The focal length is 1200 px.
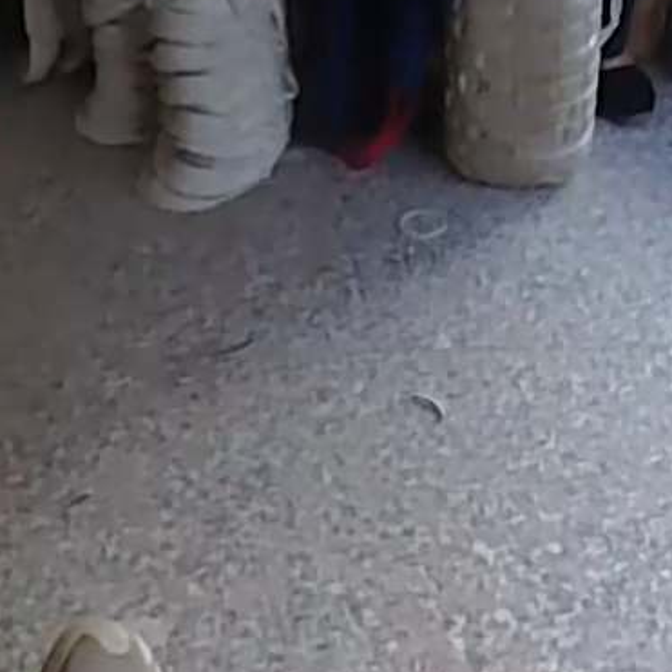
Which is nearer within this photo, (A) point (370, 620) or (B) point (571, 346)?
(A) point (370, 620)

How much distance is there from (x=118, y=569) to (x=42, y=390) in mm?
242

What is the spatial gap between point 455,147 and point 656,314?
1.086 feet

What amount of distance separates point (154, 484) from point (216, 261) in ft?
1.05

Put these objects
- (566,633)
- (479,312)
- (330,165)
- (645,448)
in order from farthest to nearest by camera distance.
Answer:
(330,165), (479,312), (645,448), (566,633)

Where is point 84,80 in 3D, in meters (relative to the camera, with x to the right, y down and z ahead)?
(-0.342, -0.348, 1.640)

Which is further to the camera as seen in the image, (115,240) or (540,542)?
(115,240)

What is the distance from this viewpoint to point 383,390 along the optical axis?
1178 mm

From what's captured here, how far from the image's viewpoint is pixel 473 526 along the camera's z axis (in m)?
1.05

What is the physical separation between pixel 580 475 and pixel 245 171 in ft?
1.91

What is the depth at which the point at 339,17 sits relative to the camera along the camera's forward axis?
1416mm

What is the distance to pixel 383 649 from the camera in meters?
0.96

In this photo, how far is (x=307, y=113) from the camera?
1496 millimetres

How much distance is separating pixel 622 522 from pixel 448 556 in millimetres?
159

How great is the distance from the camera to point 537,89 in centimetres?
134.2

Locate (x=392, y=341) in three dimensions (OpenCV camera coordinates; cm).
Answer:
(5.8, 0.6, 123.1)

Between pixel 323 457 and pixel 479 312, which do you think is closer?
pixel 323 457

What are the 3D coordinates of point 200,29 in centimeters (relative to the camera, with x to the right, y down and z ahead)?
(-15.8, -35.7, 139.3)

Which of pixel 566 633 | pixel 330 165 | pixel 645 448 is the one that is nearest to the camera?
pixel 566 633

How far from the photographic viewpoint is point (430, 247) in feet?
4.44

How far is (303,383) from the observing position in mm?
1191

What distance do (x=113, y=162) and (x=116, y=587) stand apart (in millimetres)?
645

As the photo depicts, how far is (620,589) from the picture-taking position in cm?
99.2
